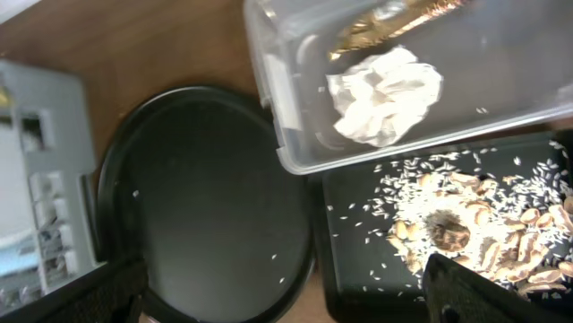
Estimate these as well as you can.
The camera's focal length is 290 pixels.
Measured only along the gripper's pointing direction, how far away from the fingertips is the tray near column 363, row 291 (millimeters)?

186 millimeters

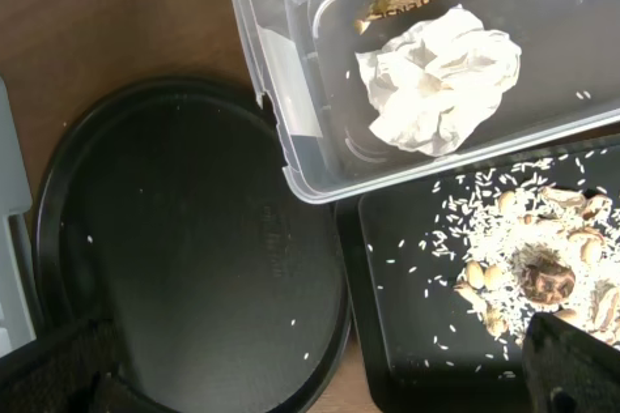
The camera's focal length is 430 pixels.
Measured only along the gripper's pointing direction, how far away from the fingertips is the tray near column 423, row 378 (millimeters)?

181 millimeters

